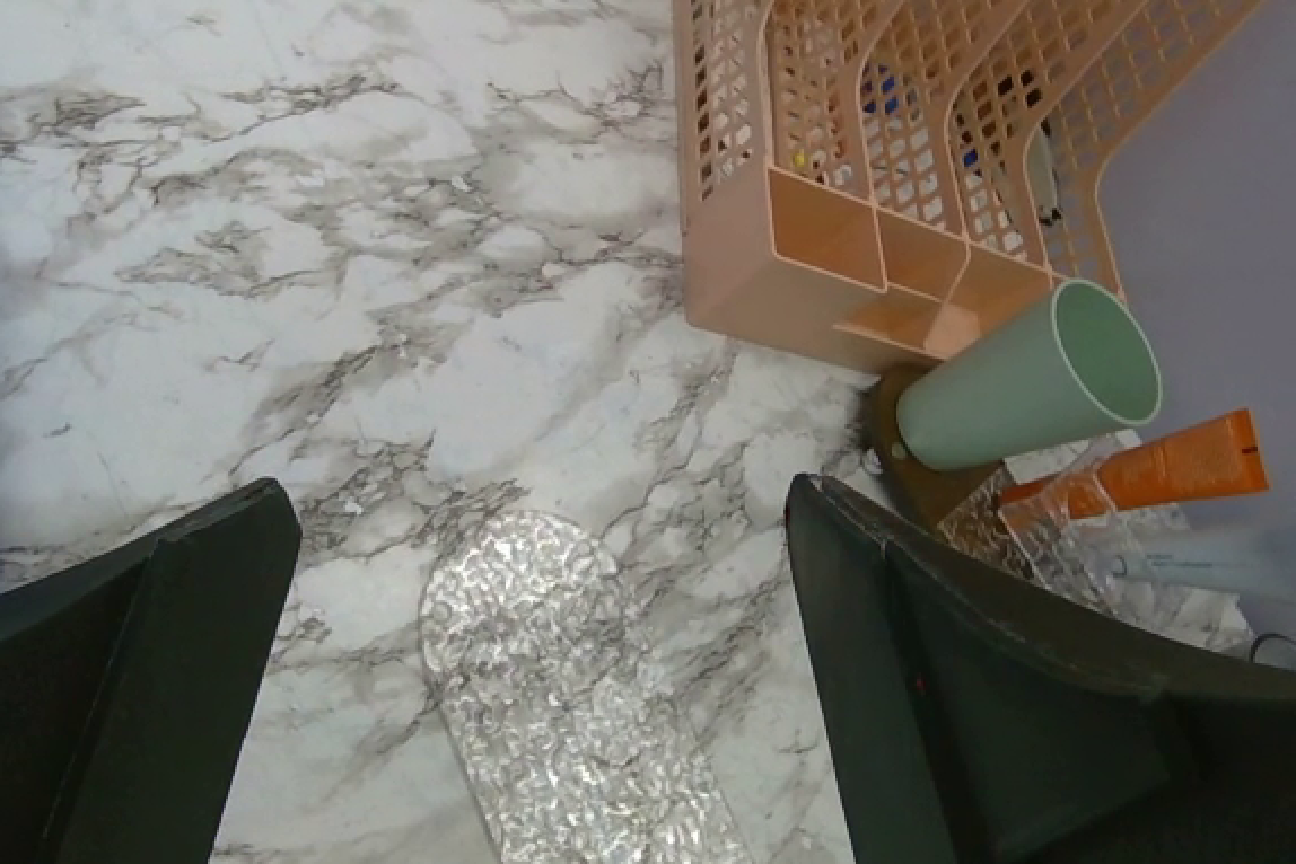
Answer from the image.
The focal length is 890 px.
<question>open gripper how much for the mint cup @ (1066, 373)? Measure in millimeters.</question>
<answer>75 mm</answer>
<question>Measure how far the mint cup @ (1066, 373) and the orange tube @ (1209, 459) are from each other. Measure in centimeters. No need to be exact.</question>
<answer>10 cm</answer>
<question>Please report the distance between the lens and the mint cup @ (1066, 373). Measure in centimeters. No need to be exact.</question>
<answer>45 cm</answer>
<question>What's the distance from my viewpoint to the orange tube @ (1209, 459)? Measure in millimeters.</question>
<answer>470 mm</answer>
